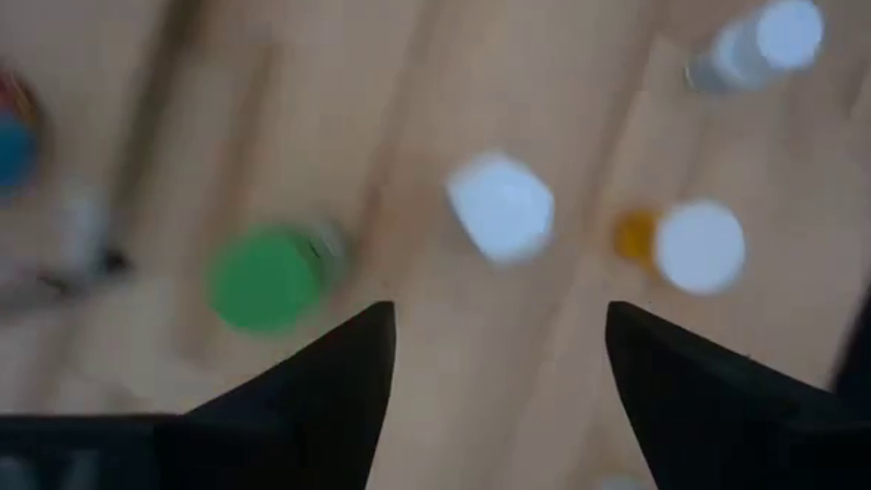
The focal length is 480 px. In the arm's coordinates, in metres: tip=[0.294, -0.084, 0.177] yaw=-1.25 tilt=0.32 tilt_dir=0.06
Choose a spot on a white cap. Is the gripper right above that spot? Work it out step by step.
White cap: pixel (696, 246)
Where the gripper would land: (455, 260)
Error right in the picture ≈ 0.121 m
Error up in the picture ≈ 0.011 m
Picture right, in the arm's axes = (cos(yaw), sin(yaw)) = (cos(-1.25), sin(-1.25)) = (0.315, -0.949)
Picture up, in the arm's axes = (-sin(yaw), cos(yaw)) = (0.949, 0.315)
Move = error right * picture right + error up * picture up = 0.121 * (0.315, -0.949) + 0.011 * (0.949, 0.315) = (0.049, -0.111) m
Target = tip + move = (0.294, -0.084) + (0.049, -0.111) = (0.343, -0.195) m
Length of the move = sqrt(0.049^2 + (-0.111)^2) = 0.121 m
Lined up (within 0.02 m)? 0.121 >= 0.02, so no
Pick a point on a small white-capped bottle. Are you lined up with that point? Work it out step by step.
Small white-capped bottle: pixel (500, 206)
Where the gripper would land: (455, 260)
Error right in the picture ≈ 0.016 m
Error up in the picture ≈ 0.032 m
Picture right, in the arm's axes = (cos(yaw), sin(yaw)) = (cos(-1.25), sin(-1.25)) = (0.315, -0.949)
Picture up, in the arm's axes = (-sin(yaw), cos(yaw)) = (0.949, 0.315)
Move = error right * picture right + error up * picture up = 0.016 * (0.315, -0.949) + 0.032 * (0.949, 0.315) = (0.035, -0.005) m
Target = tip + move = (0.294, -0.084) + (0.035, -0.005) = (0.329, -0.089) m
Length of the move = sqrt(0.035^2 + (-0.005)^2) = 0.035 m
Lined up (within 0.02 m)? 0.035 >= 0.02, so no
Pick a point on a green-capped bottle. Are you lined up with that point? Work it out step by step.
Green-capped bottle: pixel (265, 278)
Where the gripper would land: (455, 260)
Error right in the picture ≈ -0.086 m
Error up in the picture ≈ 0.001 m
Picture right, in the arm's axes = (cos(yaw), sin(yaw)) = (cos(-1.25), sin(-1.25)) = (0.315, -0.949)
Picture up, in the arm's axes = (-sin(yaw), cos(yaw)) = (0.949, 0.315)
Move = error right * picture right + error up * picture up = -0.086 * (0.315, -0.949) + 0.001 * (0.949, 0.315) = (-0.026, 0.082) m
Target = tip + move = (0.294, -0.084) + (-0.026, 0.082) = (0.268, -0.002) m
Length of the move = sqrt((-0.026)^2 + 0.082^2) = 0.086 m
Lined up (within 0.02 m)? 0.086 >= 0.02, so no
